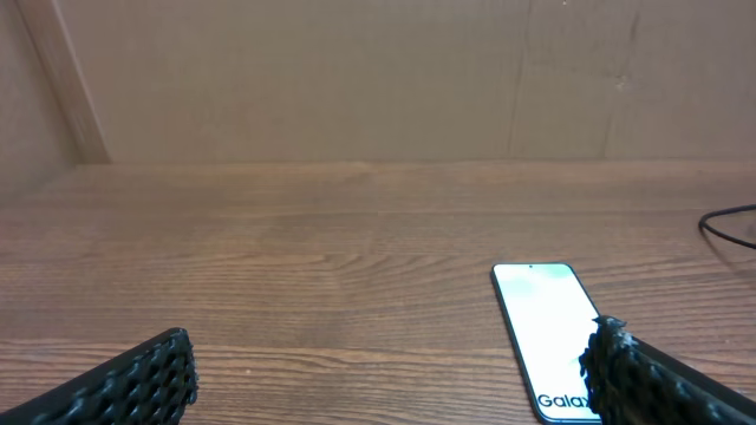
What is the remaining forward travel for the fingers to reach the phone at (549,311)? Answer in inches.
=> 7.0 in.
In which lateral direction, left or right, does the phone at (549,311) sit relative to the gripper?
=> Right.
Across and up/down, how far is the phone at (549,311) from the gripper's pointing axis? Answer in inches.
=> Right: 5.6 in; down: 5.5 in.
